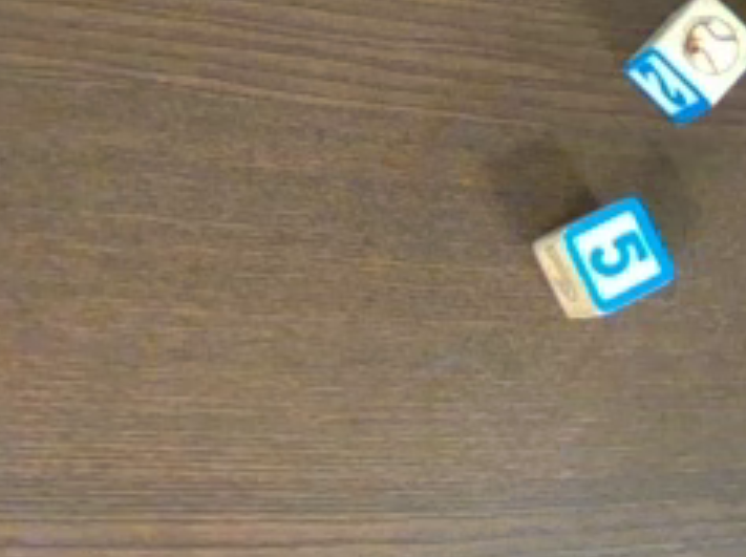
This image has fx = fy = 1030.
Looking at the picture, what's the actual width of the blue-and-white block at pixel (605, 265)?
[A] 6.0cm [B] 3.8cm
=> B
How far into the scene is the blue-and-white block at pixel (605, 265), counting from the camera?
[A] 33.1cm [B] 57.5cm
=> A
